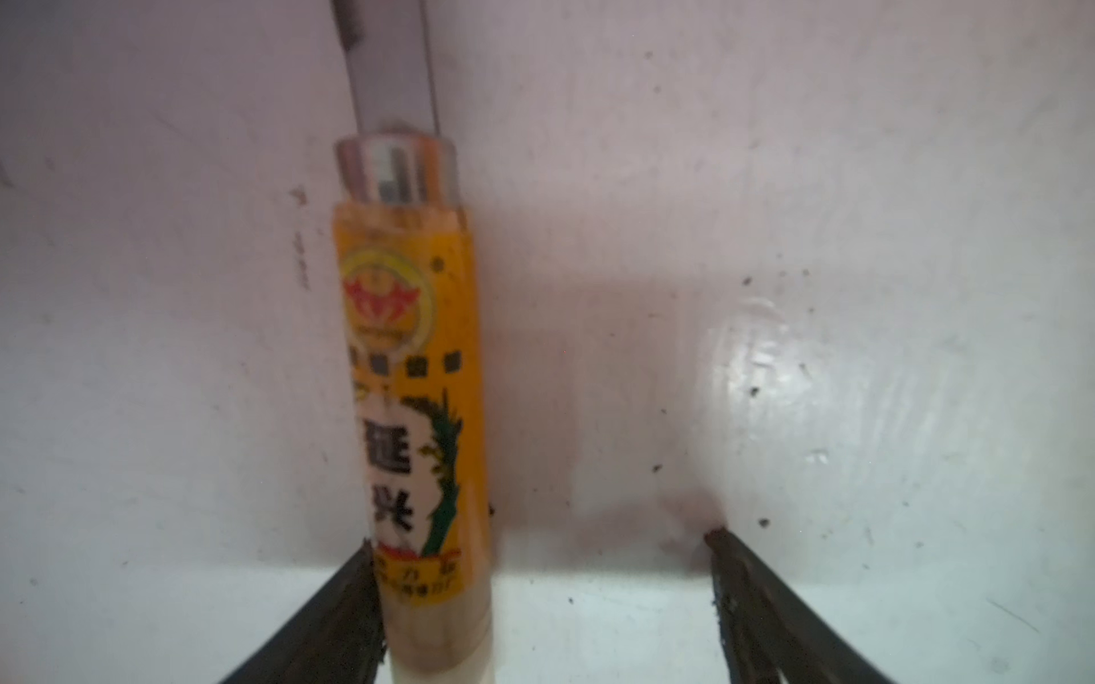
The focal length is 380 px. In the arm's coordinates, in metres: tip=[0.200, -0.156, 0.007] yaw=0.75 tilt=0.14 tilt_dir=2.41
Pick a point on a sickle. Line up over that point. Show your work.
Sickle: at (414, 386)
Spot straight below the gripper: (547, 549)
Offset right in the picture ≈ -0.022 m
Offset up in the picture ≈ 0.050 m
Picture right, in the arm's axes = (cos(yaw), sin(yaw)) = (cos(0.75), sin(0.75)) = (0.732, 0.682)
Picture up, in the arm's axes = (-sin(yaw), cos(yaw)) = (-0.682, 0.732)
Move = offset right × picture right + offset up × picture up = -0.022 × (0.732, 0.682) + 0.050 × (-0.682, 0.732) = (-0.050, 0.022) m
New position = tip + move = (0.200, -0.156) + (-0.050, 0.022) = (0.150, -0.134) m
Distance to move = √((-0.050)² + 0.022²) = 0.055 m
Already lined up (within 0.02 m)? 0.055 ≥ 0.02, so no
